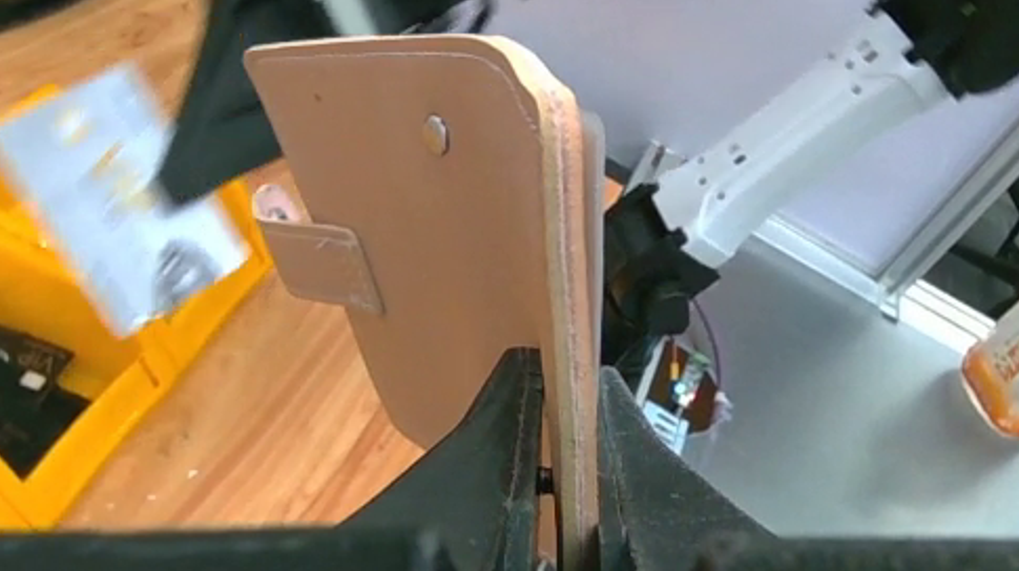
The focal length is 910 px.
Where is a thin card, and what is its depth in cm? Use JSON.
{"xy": [148, 250], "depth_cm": 33.5}
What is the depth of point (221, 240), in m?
0.350
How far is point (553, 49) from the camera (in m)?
0.946
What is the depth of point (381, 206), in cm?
16.7
